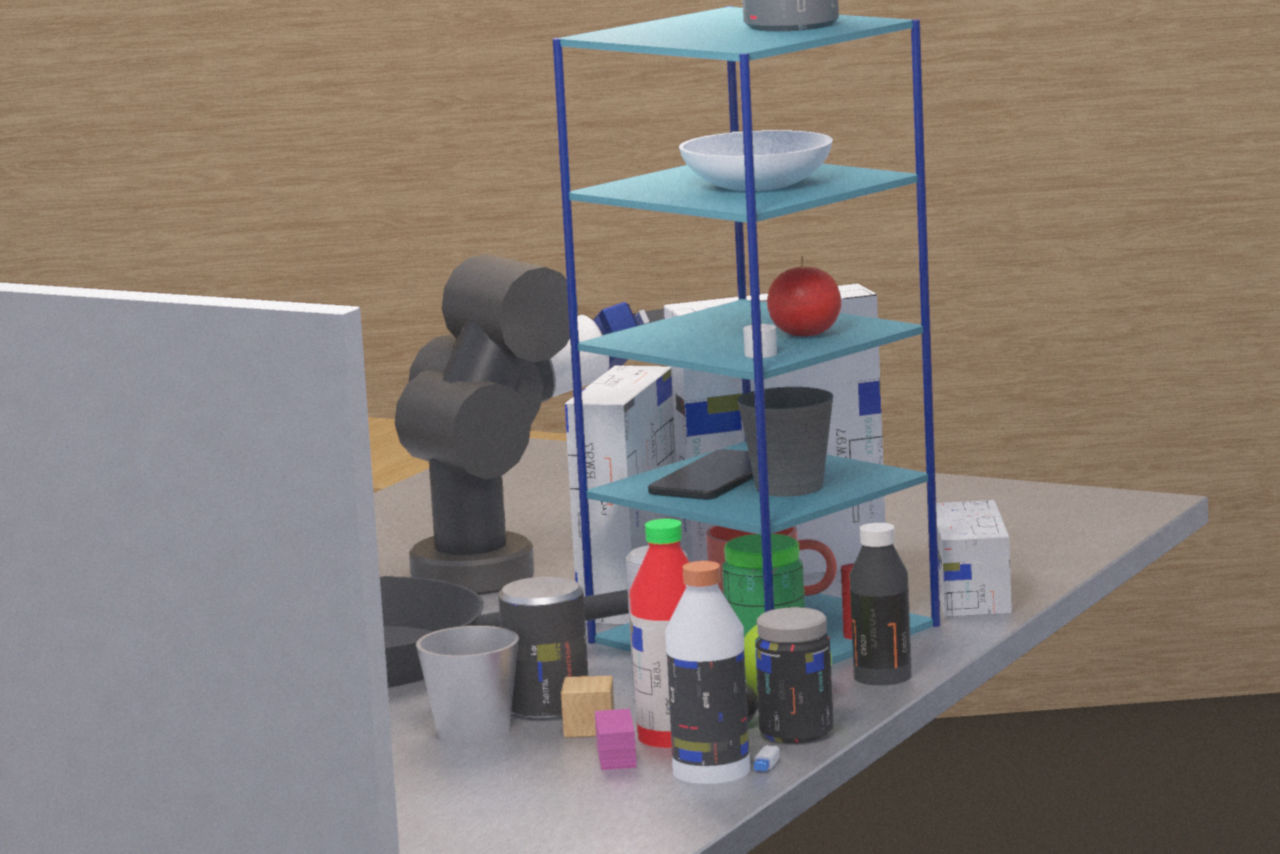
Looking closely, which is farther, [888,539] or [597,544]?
[597,544]

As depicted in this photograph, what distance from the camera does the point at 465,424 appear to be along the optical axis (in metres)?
3.452

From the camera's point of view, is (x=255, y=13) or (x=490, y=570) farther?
(x=255, y=13)

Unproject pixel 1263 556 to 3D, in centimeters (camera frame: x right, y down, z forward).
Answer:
(101.0, 21.0, 582.0)

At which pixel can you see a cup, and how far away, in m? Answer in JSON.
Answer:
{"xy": [470, 681], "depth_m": 3.036}

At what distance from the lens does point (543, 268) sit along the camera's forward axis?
11.410 feet

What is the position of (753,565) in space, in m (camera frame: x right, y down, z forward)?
(0.101, 0.123, 3.200)

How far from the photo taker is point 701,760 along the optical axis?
2.924 metres

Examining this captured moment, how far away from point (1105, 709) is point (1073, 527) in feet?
7.456

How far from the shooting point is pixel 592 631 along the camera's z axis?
331.6 cm

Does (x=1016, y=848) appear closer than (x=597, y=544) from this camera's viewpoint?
No

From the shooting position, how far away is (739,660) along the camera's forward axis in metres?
2.919

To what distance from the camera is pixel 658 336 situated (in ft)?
10.709

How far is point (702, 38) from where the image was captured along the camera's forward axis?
3.140 m

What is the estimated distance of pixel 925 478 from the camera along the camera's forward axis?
327.9 cm

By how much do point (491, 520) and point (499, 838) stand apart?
71.8 centimetres

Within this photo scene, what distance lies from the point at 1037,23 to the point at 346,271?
3.747ft

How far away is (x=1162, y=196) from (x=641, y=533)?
2475 mm

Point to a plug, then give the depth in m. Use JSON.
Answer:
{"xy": [766, 758], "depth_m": 2.951}
